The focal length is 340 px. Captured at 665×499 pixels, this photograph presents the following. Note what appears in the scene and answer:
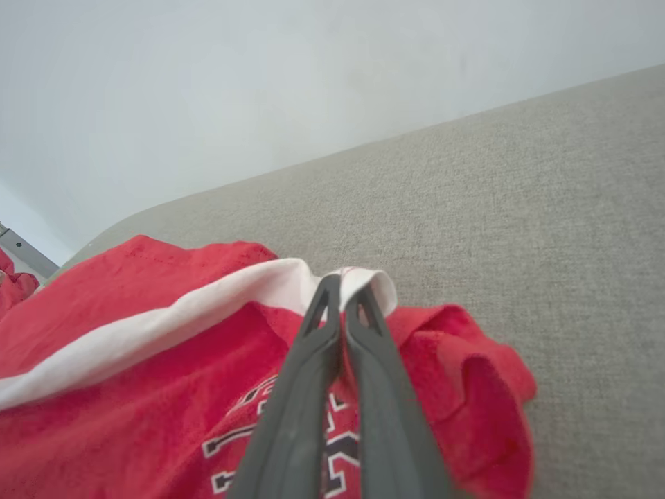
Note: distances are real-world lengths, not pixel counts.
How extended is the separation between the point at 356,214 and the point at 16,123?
2.956 ft

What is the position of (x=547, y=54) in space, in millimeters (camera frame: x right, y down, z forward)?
(243, -222, 376)

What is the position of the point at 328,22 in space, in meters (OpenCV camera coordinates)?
(-0.004, -0.282, 0.440)

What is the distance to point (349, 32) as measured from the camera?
1.436 feet

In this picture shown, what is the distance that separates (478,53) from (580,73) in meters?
0.12

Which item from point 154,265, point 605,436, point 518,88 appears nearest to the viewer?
point 605,436

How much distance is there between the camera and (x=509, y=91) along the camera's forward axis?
1.352 feet

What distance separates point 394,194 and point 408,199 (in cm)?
1.4

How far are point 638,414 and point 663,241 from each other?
0.224ft

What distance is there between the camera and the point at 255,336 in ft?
0.45

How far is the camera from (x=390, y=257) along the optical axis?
0.17 m

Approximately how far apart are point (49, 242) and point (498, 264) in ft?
4.14

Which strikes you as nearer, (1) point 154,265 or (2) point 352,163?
(1) point 154,265

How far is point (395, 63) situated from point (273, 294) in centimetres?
40.8

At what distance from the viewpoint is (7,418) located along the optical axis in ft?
0.36

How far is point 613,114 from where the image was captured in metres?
0.18

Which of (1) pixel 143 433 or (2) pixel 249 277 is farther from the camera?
(2) pixel 249 277

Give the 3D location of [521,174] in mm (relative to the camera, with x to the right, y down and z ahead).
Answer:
(100, -40, 175)

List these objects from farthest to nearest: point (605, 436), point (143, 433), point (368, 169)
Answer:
point (368, 169) → point (143, 433) → point (605, 436)

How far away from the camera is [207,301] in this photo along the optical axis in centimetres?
12.9

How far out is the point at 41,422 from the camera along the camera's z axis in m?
0.11

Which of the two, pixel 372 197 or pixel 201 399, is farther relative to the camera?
pixel 372 197

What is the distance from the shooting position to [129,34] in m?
0.54
